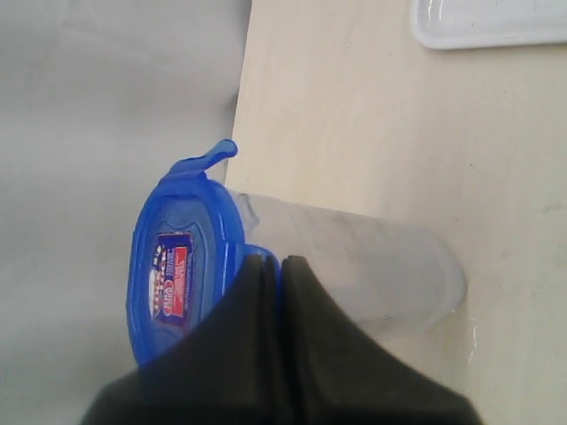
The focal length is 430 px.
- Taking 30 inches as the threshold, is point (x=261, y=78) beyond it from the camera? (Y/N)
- N
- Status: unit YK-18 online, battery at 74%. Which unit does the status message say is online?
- The status message says unit YK-18 is online.
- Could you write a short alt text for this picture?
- A clear plastic container with a blue lid lies on its side on a pale wooden surface, with a dark gripper in front of it.
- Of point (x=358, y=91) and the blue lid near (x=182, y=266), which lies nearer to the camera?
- The blue lid near (x=182, y=266)
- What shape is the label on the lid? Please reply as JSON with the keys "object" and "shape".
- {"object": "label on the lid", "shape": "rectangular"}
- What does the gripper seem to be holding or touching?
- The dark gripper appears to be at the blue lid of a clear plastic container, though its tips overlap the lid so a firm grip can't be confirmed.
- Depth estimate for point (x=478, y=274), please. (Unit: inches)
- 9.9 inches
